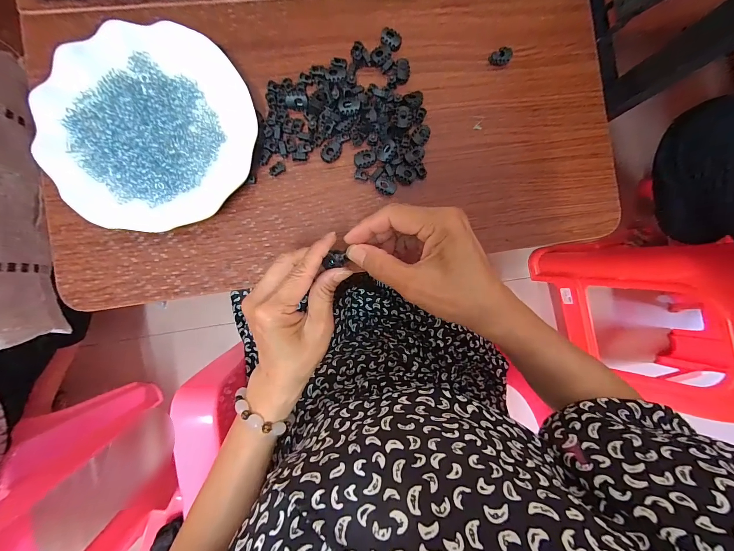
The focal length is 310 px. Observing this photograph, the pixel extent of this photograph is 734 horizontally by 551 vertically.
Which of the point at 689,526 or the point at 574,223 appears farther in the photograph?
the point at 574,223

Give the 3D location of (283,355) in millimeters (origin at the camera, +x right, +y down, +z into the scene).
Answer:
(-66, 63, 247)

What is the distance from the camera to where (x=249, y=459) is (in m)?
0.269

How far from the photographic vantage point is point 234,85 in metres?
0.291

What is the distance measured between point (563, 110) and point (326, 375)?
404 mm

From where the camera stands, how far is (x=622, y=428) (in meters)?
0.225

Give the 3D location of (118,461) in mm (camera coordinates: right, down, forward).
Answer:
(-616, 460, 772)

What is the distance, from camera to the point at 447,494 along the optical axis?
17.7 cm

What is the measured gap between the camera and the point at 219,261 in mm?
308

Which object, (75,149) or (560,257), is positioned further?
(560,257)

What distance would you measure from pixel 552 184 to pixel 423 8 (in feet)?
0.758

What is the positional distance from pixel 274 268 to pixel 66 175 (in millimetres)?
206

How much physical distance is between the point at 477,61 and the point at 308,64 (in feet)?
0.584

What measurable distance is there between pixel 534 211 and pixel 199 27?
39.7 cm

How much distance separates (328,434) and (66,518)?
0.897 metres

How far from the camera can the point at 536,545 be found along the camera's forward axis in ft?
0.504

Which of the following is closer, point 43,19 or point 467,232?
point 467,232

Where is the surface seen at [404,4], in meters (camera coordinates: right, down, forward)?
(0.039, -0.282, 0.324)

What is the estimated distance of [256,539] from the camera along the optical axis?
186mm

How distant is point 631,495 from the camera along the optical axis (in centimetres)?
18.6

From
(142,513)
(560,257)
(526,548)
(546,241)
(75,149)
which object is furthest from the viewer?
(560,257)

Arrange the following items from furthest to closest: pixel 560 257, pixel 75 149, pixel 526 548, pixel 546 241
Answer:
pixel 560 257, pixel 546 241, pixel 75 149, pixel 526 548

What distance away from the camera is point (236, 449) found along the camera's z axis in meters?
0.266
